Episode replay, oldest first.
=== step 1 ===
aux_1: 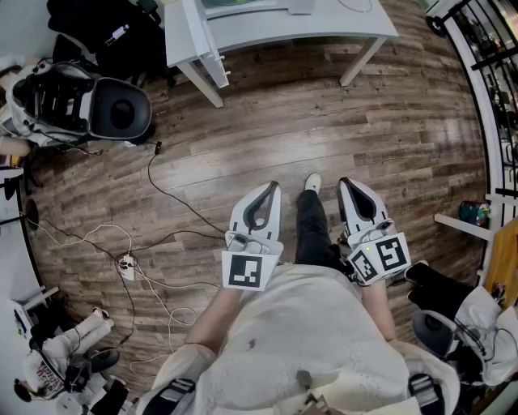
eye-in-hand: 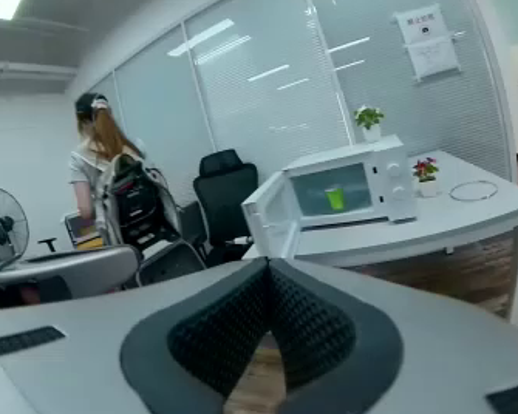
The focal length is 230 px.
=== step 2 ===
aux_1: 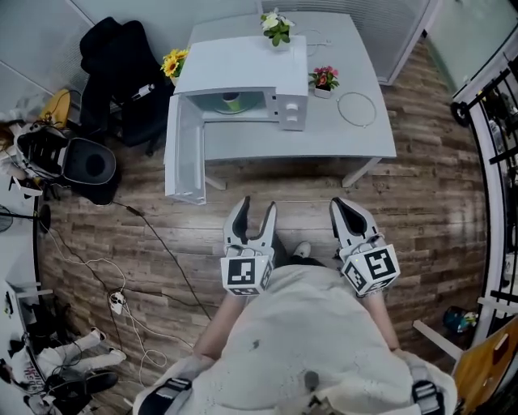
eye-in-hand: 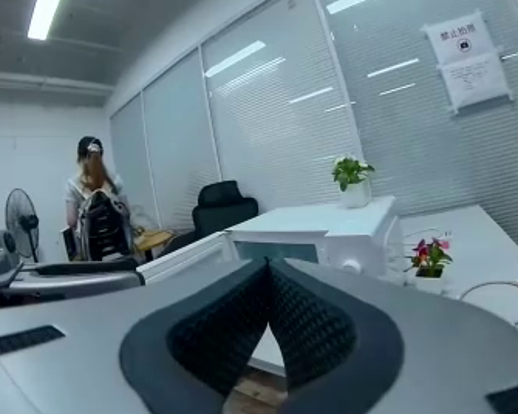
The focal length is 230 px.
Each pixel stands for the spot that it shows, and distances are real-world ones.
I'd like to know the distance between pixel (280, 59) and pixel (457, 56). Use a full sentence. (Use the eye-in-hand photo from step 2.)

Measured in 3D, the distance from pixel (280, 59) to pixel (457, 56) is 110 cm.

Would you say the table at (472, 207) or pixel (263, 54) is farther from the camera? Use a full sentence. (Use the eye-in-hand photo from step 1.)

Of the two, the table at (472, 207) and pixel (263, 54), the farther is pixel (263, 54).

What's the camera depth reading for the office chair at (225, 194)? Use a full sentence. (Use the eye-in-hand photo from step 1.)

By my estimate, the office chair at (225, 194) is 190 cm from the camera.

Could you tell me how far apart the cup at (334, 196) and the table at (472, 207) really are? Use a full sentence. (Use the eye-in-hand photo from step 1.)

The Euclidean distance from the cup at (334, 196) to the table at (472, 207) measures 48 cm.

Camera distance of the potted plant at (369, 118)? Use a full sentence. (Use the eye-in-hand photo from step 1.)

Measured from the camera, the potted plant at (369, 118) is 78 cm away.

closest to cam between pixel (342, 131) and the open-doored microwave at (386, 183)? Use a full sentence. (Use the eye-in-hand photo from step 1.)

Of pixel (342, 131) and the open-doored microwave at (386, 183), nearest the camera position is the open-doored microwave at (386, 183).

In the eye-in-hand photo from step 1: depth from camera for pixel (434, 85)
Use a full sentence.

Along the camera's viewing axis, pixel (434, 85) is 117 cm out.

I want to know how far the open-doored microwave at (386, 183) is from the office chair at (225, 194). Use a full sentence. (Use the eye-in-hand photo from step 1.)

Measured in 3D, the distance from the open-doored microwave at (386, 183) to the office chair at (225, 194) is 138 cm.

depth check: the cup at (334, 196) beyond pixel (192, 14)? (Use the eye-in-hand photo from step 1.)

No

